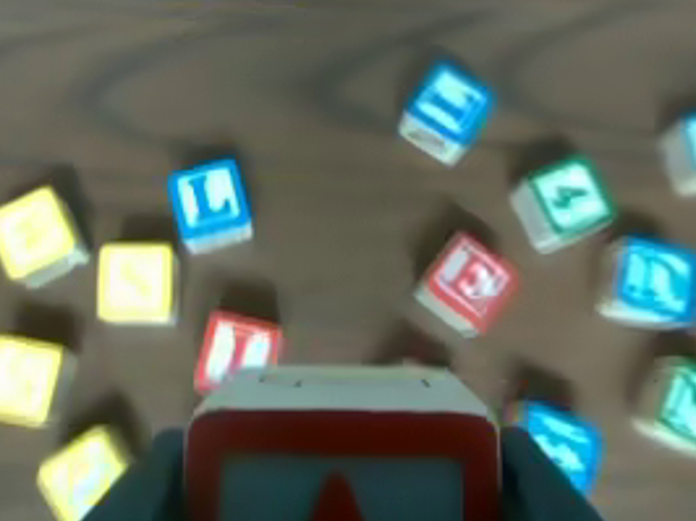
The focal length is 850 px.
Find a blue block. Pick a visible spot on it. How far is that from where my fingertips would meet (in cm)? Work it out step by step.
Where the fingertips would meet: pixel (317, 482), depth: about 9.5 cm
Blue block: pixel (571, 438), depth: about 34.4 cm
Forward = object depth - fingertip depth = 34.4 - 9.5 = 24.9 cm
Right of the fingertips: about 10.1 cm
Down from the fingertips: about 7.0 cm
Distance = sqrt(forward^2 + right^2 + down^2) = sqrt(24.9^2 + 10.1^2 + 7.0^2) = 27.8 cm
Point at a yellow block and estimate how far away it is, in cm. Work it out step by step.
Location: (19, 362)
Edge pixels: (8, 424), (31, 338)
Apparent span = sqrt((31 - 8)^2 + (424 - 338)^2) = 89 px
Physical span: about 3.5 cm
Depth = focal length * physical span / apparent span = 850 * 3.5 / 89 = 33.4 cm
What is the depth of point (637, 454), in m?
0.373
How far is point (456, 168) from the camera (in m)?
0.406
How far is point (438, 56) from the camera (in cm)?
42.2
